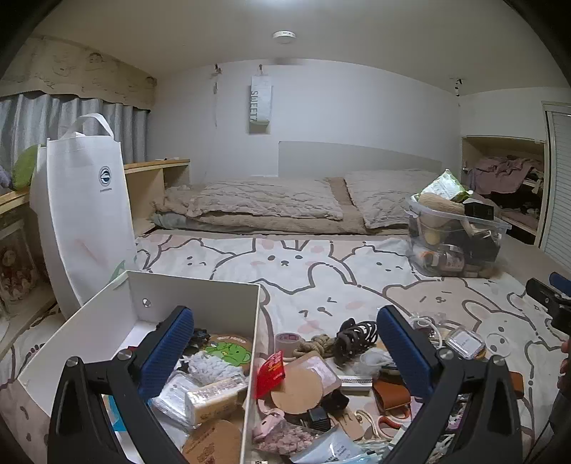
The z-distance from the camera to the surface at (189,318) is ten centimetres.
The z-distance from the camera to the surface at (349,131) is one hundred sixteen centimetres.
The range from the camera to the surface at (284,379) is twenty-five centimetres.
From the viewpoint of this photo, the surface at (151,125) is one hundred eleven centimetres away.
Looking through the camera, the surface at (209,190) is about ninety-one centimetres away.
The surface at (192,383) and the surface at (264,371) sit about eleven centimetres from each other.
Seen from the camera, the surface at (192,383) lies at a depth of twenty-four centimetres.
